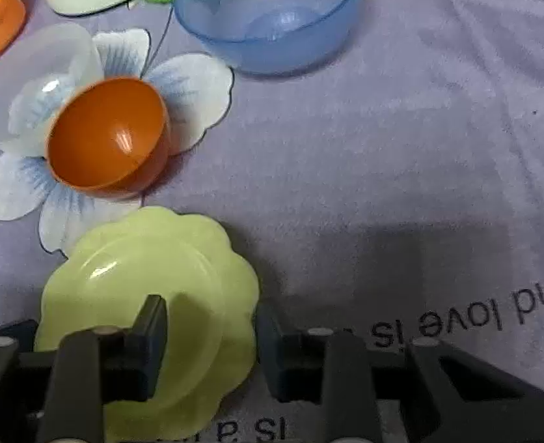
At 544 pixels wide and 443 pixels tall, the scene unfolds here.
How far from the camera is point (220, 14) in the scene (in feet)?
0.879

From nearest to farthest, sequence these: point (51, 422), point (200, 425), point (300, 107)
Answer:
1. point (51, 422)
2. point (200, 425)
3. point (300, 107)

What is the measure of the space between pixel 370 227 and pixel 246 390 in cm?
8.4

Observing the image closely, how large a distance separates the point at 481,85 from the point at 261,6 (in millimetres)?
145

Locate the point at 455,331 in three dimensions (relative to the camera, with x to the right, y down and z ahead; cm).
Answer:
(7.2, 4.3, 17.5)

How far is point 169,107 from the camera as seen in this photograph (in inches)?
10.38

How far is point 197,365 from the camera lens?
0.147m

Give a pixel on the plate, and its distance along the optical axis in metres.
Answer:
[138, 277], 0.168 metres

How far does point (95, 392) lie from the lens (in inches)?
2.74

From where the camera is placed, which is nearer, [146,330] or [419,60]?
[146,330]

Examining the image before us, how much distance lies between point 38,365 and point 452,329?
0.149m

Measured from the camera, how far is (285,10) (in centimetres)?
27.7

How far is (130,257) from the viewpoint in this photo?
0.565 ft

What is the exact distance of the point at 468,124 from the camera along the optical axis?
0.699ft

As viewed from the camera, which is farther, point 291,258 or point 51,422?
point 291,258

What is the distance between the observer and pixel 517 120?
0.207m

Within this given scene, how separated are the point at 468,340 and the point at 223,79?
0.613 feet

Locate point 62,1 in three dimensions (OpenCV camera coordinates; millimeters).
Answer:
(-162, -173, 326)
